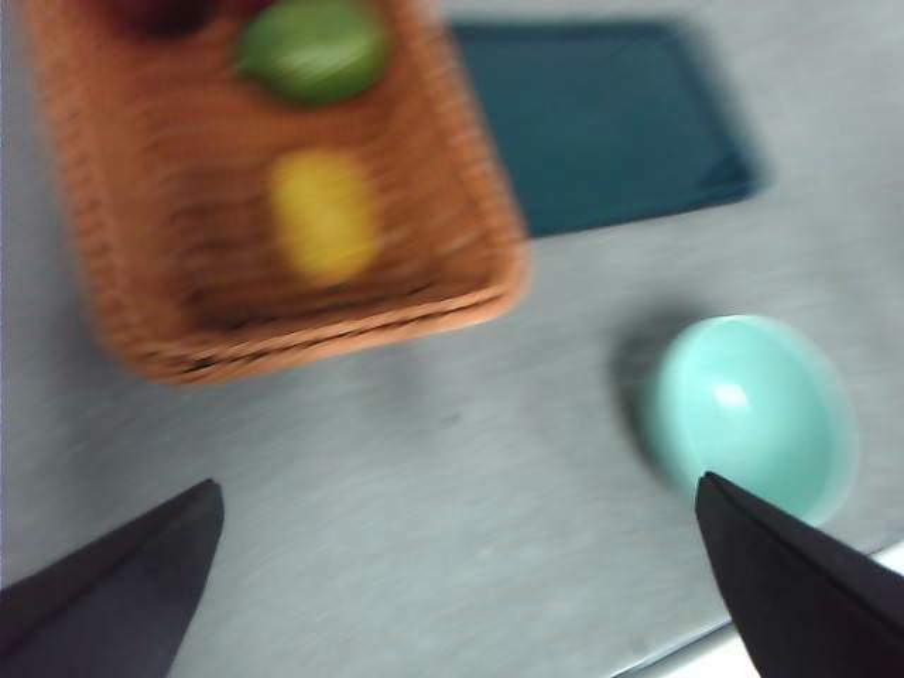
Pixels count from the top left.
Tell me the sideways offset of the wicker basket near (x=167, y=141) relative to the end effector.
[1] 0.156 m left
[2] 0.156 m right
1
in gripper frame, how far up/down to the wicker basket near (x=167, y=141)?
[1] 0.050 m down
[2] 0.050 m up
2
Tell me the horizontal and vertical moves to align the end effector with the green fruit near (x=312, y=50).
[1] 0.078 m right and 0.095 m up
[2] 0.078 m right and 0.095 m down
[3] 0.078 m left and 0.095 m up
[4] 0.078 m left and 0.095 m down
3
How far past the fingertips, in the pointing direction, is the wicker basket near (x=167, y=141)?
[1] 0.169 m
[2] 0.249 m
2
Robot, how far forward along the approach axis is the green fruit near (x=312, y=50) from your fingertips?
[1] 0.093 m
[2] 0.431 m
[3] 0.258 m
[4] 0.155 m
3
